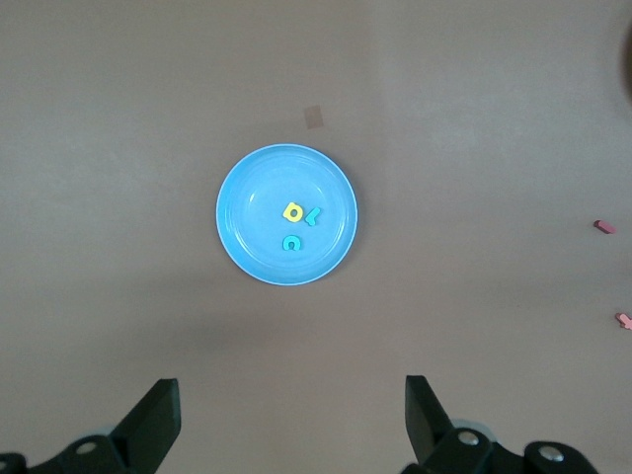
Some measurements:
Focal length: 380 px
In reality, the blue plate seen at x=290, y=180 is 19.7 centimeters wide.
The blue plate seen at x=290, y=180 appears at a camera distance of 54.6 centimeters.
